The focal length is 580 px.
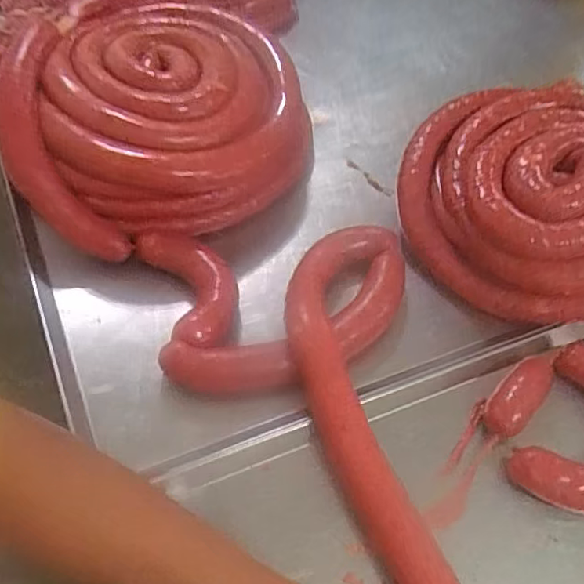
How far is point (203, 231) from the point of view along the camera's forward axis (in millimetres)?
644

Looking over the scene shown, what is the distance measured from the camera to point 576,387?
0.544 m

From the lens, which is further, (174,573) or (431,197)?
(431,197)

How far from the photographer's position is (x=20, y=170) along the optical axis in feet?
1.904

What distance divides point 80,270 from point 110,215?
0.068 m

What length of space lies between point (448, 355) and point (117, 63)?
1.492 feet

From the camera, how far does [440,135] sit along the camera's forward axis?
661mm

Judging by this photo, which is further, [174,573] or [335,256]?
[335,256]

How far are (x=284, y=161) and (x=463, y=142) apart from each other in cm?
19.6

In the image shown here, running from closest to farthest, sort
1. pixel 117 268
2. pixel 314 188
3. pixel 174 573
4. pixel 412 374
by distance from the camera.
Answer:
pixel 174 573 < pixel 412 374 < pixel 117 268 < pixel 314 188

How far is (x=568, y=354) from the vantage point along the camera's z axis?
0.551m

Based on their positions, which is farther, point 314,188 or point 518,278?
point 314,188

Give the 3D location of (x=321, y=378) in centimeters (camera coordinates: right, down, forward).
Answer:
(2.4, 7.4, 48.9)

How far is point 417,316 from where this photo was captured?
0.599 m

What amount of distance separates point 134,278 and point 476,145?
1.280 feet

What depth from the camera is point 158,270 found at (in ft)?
1.990

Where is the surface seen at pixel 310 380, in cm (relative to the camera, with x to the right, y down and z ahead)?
(1.5, 7.6, 49.0)

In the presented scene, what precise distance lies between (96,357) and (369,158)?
41.9cm

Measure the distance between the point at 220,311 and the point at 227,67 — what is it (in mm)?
285

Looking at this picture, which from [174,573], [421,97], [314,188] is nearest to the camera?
[174,573]

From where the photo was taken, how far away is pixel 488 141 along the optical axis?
626mm

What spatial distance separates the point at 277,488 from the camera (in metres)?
0.480

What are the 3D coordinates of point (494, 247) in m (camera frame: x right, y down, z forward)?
(0.197, -0.043, 0.572)
